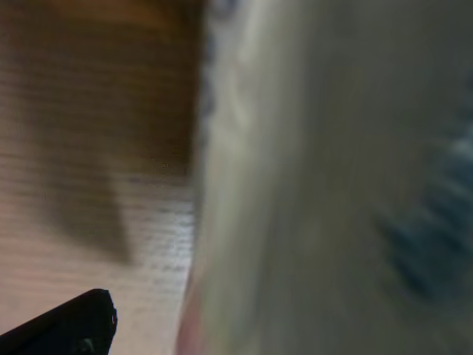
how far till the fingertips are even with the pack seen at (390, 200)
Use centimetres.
1.7 cm
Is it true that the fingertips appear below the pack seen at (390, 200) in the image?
Yes
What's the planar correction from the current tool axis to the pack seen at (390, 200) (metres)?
Right: 0.034 m, up: 0.026 m
